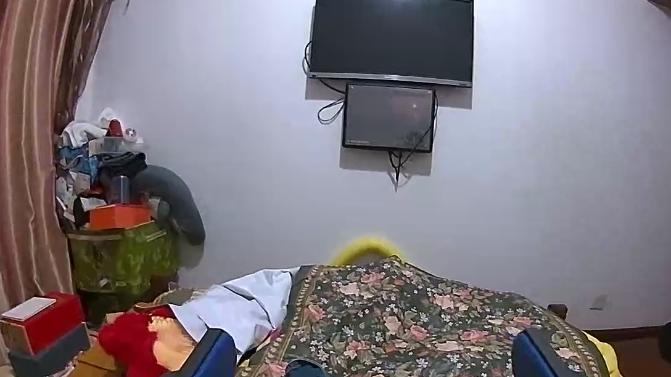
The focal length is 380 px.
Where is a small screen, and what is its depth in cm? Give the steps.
Location: (388, 117)
Endpoints: (344, 114), (434, 120)
Size in pixels = sqrt((434 - 344)^2 + (120 - 114)^2) = 90 px
Actual size ≈ 39.8 cm
Distance = focal length * actual size / size in pixels = 380 * 39.8 / 90 = 168.0 cm
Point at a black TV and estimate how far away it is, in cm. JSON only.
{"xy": [393, 37], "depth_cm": 157.2}
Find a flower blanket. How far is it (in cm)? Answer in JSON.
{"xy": [435, 315], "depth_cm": 96.5}
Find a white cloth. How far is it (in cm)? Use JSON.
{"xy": [243, 302], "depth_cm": 90.2}
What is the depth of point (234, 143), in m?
1.749
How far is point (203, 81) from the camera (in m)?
1.686
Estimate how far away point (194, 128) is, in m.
1.733
